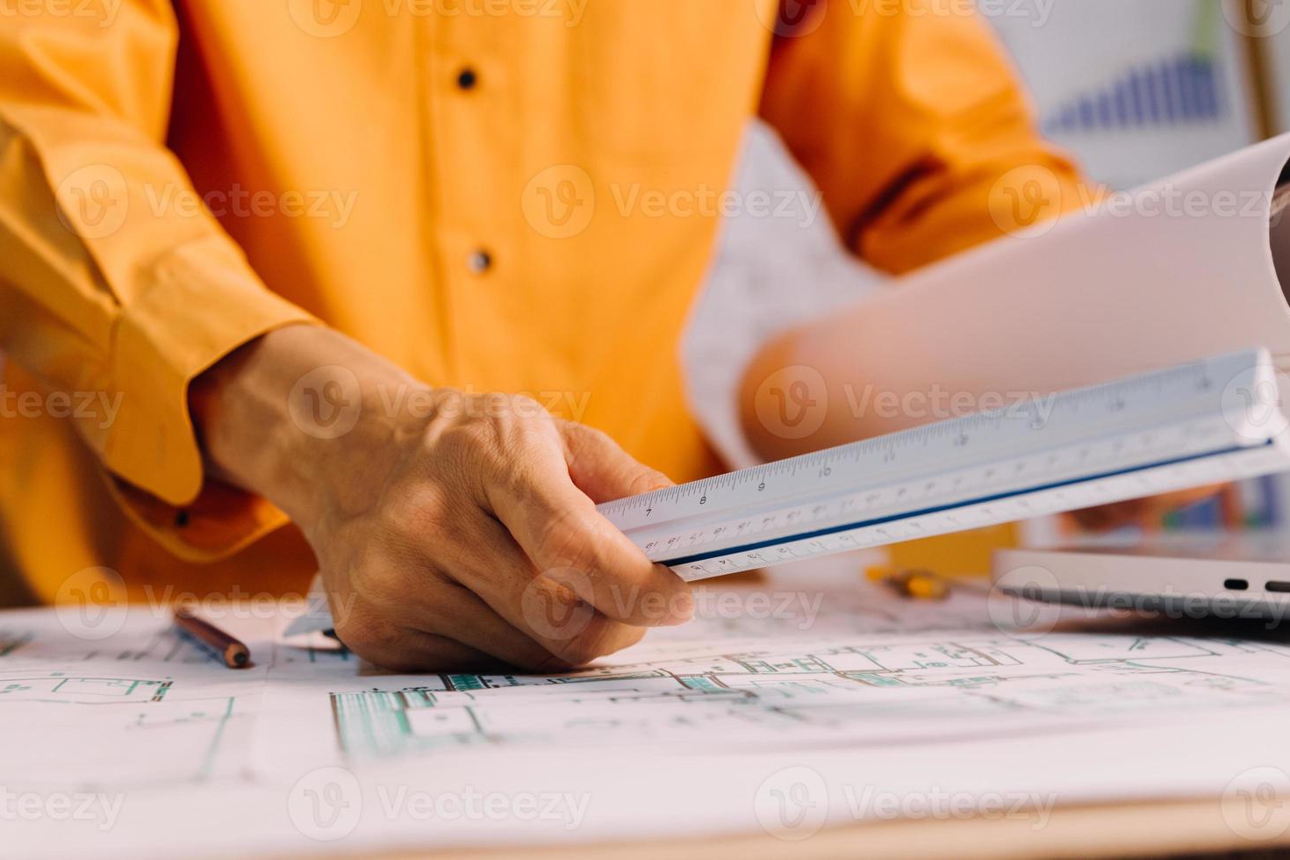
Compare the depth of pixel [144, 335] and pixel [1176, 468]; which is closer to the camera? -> pixel [1176, 468]
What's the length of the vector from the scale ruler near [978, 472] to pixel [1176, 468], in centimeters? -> approx. 5.0 centimeters
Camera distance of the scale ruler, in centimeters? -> approx. 36.5 centimeters
